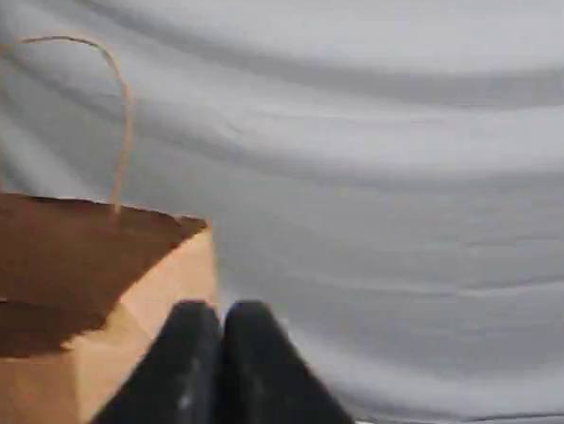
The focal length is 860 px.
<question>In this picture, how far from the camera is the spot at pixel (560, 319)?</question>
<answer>Approximately 1.27 m</answer>
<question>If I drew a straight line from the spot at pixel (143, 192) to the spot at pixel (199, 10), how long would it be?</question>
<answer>Approximately 0.29 m</answer>
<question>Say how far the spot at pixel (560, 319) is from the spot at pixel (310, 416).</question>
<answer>Approximately 1.26 m</answer>
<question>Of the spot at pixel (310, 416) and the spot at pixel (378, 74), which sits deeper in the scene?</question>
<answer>The spot at pixel (378, 74)</answer>
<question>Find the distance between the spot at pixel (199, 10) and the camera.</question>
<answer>Approximately 1.17 m</answer>
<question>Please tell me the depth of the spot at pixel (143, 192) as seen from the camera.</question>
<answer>Approximately 1.30 m</answer>
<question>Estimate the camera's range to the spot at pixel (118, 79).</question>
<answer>Approximately 1.23 m</answer>
